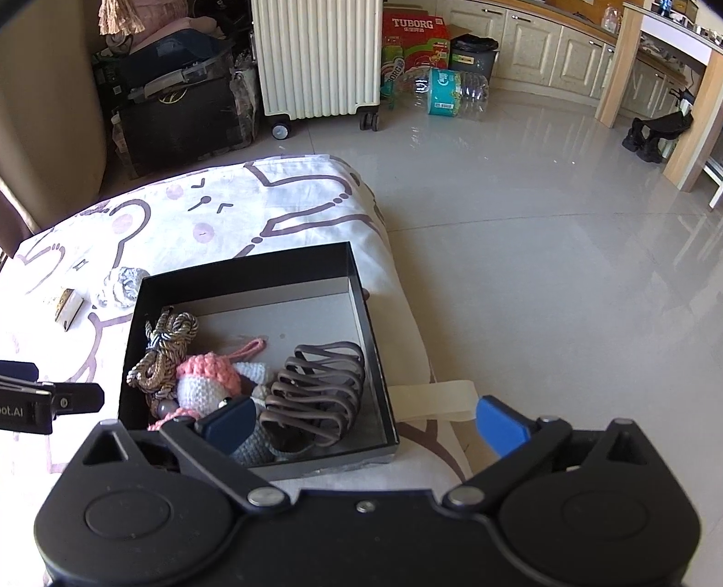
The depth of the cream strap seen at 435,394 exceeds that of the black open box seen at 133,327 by five centimetres.
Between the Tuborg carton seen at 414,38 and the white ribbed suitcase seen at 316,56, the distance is forty-eight centimetres.
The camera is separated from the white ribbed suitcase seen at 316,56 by seventy-six centimetres.
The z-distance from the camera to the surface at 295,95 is eighty-five centimetres.
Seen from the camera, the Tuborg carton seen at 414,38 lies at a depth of ninety-eight centimetres.
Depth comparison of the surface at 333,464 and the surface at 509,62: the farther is the surface at 509,62.
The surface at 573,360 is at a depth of forty-eight centimetres.
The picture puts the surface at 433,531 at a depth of five centimetres.
